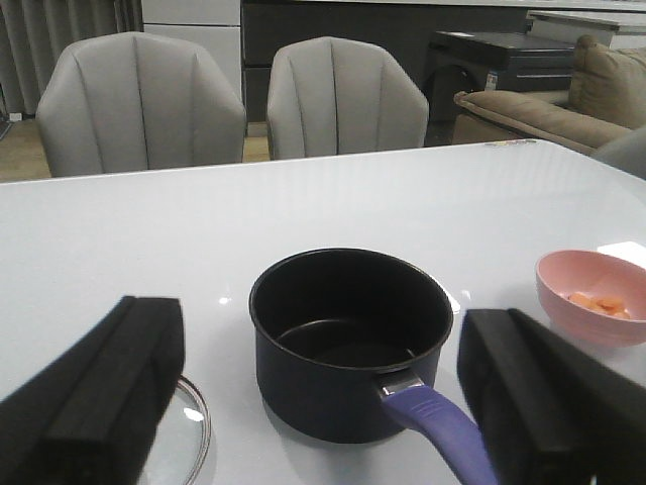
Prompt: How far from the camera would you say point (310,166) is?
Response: approx. 92.7 cm

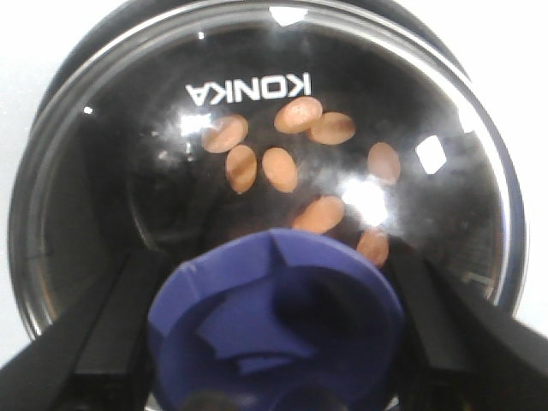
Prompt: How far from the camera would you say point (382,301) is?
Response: approx. 8.6 cm

